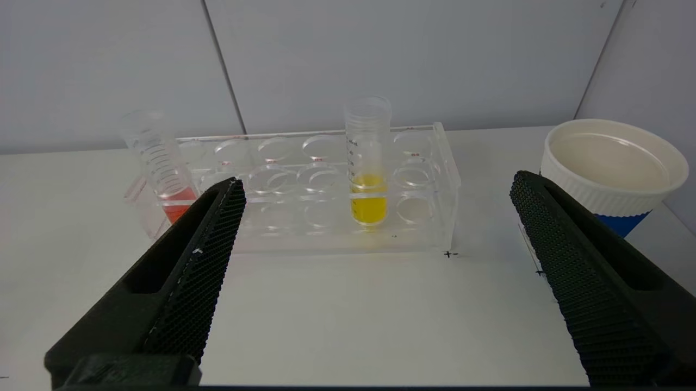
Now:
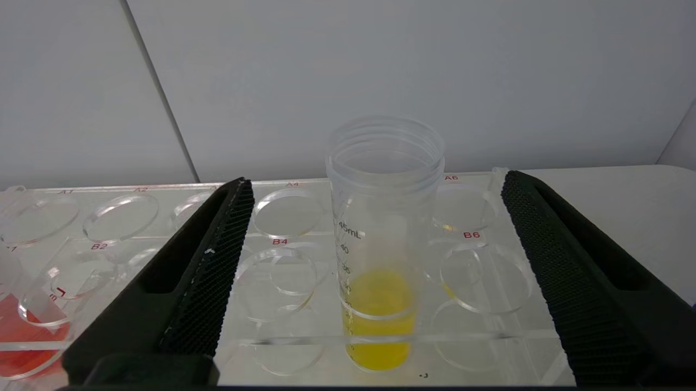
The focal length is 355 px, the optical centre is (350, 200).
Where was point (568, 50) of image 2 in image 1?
[499, 46]
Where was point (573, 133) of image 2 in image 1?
[510, 103]
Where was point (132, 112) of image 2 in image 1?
[207, 92]
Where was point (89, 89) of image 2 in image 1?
[180, 77]
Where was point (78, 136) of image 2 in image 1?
[169, 109]
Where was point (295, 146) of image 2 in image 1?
[316, 114]
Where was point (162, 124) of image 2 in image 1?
[226, 100]
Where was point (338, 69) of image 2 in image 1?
[345, 61]
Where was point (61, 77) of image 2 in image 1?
[163, 69]
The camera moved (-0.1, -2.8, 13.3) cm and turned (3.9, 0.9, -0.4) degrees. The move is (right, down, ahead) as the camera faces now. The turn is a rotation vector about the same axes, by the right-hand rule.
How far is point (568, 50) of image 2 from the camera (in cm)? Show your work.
Match in image 1: (499, 46)
Lens distortion: small
Without the rotation = (499, 46) rotated by (-3.9, -0.9, 0.4) degrees = (490, 76)
Disparity in x = 490 − 568 = -78 px
Pixels from centre = 490 − 350 = 140 px
Depth = (focal length × move right − pixels from centre × move ahead) / disparity = (355 × (-0.1) − 140 × 13.3) / (-78) = (-35.5 − 1862) / (-78) = -1897.5 / (-78) = 24.3 cm
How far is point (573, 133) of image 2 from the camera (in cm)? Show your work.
Match in image 1: (510, 103)
Lens distortion: small
Without the rotation = (510, 103) rotated by (-3.9, -0.9, 0.4) degrees = (501, 130)
Disparity in x = 501 − 573 = -72 px
Pixels from centre = 501 − 350 = 151 px
Depth = (focal length × move right − pixels from centre × move ahead) / disparity = (355 × (-0.1) − 151 × 13.3) / (-72) = (-35.5 − 2008.3) / (-72) = -2043.8 / (-72) = 28.4 cm
